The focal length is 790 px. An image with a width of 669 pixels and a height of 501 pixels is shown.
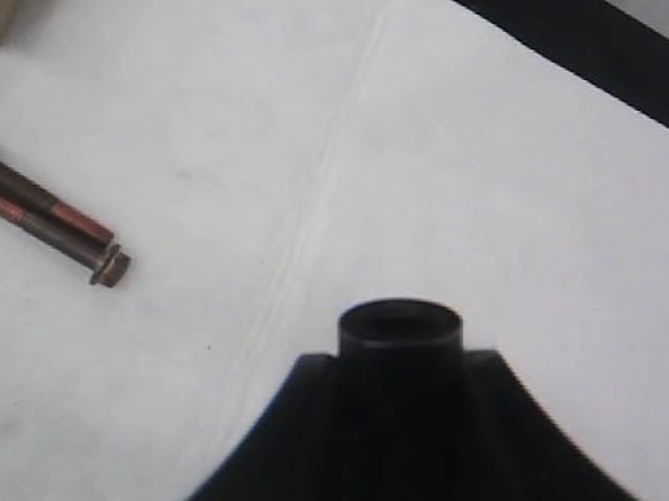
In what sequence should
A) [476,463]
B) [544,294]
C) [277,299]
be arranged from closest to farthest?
1. [476,463]
2. [277,299]
3. [544,294]

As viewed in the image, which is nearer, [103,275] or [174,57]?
[103,275]

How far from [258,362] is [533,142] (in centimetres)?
20.0

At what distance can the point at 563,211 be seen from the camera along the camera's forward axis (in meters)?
0.443

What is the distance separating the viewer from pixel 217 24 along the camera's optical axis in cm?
39.6

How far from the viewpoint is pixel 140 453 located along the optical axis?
356 mm

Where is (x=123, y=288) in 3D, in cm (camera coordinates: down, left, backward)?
(1.6, 9.4, -36.4)

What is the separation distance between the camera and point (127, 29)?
15.03 inches

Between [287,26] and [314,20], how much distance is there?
0.62 inches

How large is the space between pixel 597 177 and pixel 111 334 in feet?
0.922

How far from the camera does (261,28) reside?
0.403 metres

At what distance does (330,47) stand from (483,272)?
14.6 centimetres

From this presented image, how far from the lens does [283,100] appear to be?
1.316 feet

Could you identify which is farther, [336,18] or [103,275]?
[336,18]

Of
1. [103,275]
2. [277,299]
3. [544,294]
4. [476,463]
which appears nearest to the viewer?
[476,463]

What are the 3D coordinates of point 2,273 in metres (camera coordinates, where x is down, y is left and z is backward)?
(0.009, 0.140, -0.350)

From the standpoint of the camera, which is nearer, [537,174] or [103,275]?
[103,275]

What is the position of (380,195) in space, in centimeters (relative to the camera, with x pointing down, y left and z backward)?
(-2.9, -2.4, -40.9)

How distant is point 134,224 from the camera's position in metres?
0.369

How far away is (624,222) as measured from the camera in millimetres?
455

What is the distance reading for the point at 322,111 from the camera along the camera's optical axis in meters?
0.407

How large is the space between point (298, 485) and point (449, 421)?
39 mm

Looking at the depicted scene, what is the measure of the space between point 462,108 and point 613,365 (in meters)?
0.167
